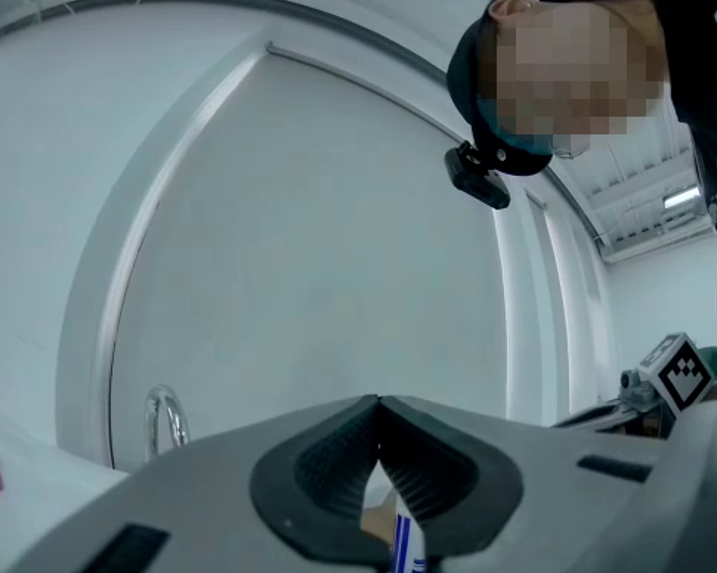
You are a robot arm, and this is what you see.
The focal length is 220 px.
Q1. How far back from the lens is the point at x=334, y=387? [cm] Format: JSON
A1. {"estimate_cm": 63.6}

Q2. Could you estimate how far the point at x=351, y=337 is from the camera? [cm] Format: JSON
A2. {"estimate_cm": 69.7}

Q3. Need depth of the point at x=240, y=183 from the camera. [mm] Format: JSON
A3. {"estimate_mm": 670}

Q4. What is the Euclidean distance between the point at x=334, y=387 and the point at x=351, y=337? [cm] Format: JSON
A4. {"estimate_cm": 16.3}

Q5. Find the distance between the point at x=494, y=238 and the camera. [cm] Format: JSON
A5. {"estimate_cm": 122.1}

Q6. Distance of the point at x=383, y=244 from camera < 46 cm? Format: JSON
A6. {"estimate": false}

